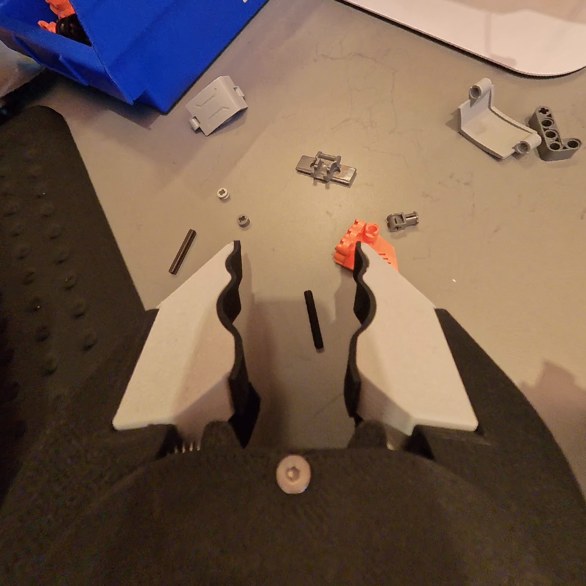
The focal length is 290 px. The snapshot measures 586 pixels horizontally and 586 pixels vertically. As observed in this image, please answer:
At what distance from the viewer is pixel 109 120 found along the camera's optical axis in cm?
24.9

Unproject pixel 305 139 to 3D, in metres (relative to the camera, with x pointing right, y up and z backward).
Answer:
(0.009, 0.107, -0.195)

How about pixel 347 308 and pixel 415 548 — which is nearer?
pixel 415 548

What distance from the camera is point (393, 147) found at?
178mm

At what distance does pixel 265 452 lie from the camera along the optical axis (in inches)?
2.16

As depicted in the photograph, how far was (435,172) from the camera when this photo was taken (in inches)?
6.58

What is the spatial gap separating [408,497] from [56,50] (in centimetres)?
32.4

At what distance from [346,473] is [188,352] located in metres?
0.047

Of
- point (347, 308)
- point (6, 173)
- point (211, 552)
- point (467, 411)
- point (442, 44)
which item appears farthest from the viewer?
point (6, 173)

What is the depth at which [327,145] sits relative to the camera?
19.0 cm

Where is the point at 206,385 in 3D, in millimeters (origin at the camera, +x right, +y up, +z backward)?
(-20, -21, -70)

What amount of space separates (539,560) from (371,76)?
0.813 ft

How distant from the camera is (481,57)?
0.179 m

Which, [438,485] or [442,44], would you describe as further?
[442,44]

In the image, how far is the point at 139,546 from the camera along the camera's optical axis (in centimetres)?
4.5

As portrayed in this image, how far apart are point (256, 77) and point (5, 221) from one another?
21.3 centimetres

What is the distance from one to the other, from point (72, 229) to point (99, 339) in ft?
0.277

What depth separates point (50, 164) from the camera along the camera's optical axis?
0.220 meters

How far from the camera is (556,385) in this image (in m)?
0.128

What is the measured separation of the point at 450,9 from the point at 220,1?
172 millimetres

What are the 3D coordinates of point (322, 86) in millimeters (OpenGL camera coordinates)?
(21, 154, -206)

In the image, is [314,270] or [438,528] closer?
[438,528]

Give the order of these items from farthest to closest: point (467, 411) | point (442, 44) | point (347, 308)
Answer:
point (442, 44) > point (347, 308) > point (467, 411)
